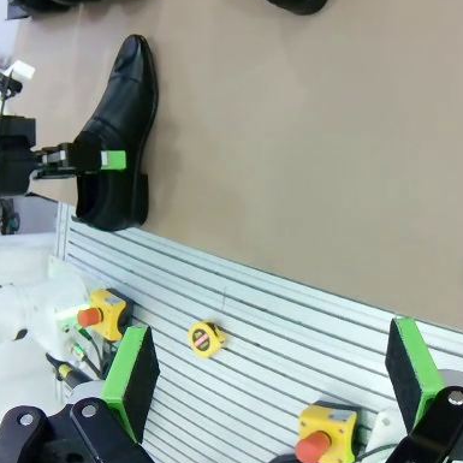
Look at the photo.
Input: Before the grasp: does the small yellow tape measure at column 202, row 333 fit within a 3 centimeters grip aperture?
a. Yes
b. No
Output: b.
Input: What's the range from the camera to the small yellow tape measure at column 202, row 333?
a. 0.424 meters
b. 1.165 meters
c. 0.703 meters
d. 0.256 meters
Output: c.
